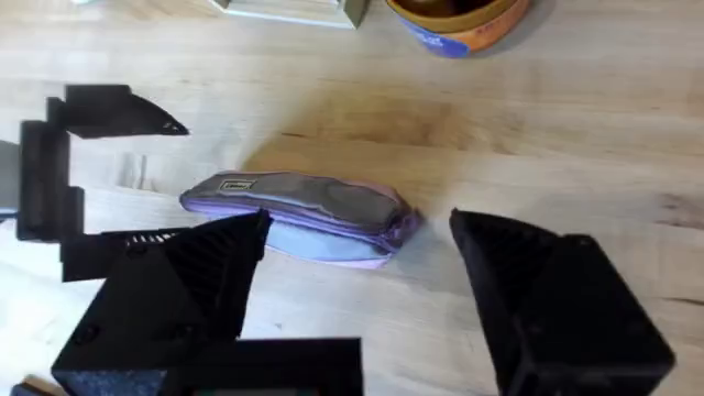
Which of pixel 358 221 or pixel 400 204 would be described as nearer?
pixel 358 221

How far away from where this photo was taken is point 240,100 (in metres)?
0.49

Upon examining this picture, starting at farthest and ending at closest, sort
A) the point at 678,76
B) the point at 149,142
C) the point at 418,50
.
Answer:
1. the point at 149,142
2. the point at 418,50
3. the point at 678,76

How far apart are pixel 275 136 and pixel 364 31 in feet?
0.51

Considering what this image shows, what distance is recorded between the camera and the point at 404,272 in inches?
15.81

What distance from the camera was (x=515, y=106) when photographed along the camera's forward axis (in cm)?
38.1

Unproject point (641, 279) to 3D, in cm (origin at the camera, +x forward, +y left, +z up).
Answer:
(33.5, -23.7, -7.3)

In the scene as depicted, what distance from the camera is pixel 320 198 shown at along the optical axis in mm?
359

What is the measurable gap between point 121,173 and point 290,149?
0.26m

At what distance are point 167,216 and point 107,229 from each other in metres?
0.10

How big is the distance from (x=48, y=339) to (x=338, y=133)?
502 mm

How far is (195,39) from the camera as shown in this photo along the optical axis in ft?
1.72

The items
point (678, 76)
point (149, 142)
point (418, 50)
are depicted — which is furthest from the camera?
point (149, 142)

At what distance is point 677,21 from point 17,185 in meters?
0.56

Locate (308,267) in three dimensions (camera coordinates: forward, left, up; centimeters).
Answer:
(43.7, 5.2, -8.2)

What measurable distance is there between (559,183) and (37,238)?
0.44 meters

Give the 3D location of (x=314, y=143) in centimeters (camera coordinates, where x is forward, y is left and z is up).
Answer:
(45.0, 4.8, 5.5)

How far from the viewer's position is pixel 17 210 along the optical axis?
318mm

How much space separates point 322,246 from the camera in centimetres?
36.4

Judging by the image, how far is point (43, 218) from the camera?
0.33 meters

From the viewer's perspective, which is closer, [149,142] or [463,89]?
[463,89]

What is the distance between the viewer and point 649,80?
1.131 feet
